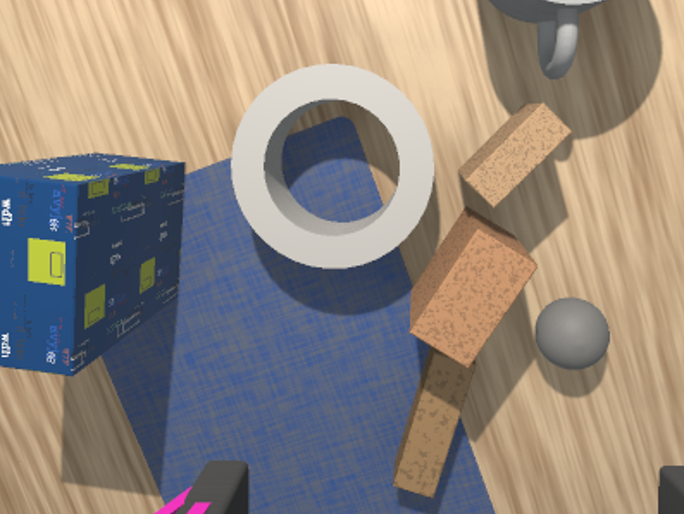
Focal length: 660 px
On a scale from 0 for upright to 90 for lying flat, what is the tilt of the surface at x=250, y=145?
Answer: 90 degrees.
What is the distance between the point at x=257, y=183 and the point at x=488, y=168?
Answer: 12.7cm.
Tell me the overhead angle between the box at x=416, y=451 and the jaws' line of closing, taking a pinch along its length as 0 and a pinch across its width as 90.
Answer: 74 degrees.
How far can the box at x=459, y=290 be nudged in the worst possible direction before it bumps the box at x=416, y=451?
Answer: 1.6cm.
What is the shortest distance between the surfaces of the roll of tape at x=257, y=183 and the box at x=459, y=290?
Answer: 2.3cm.
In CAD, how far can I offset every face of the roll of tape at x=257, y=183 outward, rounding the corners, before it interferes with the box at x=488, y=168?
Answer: 1.6cm.
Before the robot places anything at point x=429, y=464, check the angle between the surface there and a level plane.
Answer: 0 degrees.
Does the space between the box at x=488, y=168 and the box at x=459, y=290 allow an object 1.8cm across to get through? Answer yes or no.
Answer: No.
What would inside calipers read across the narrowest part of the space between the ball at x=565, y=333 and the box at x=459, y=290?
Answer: 3.5cm.
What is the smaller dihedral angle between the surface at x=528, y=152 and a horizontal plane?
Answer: 0 degrees.
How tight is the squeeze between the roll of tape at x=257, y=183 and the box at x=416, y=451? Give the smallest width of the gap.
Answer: 6.9cm.
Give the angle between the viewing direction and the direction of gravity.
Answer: 14 degrees.
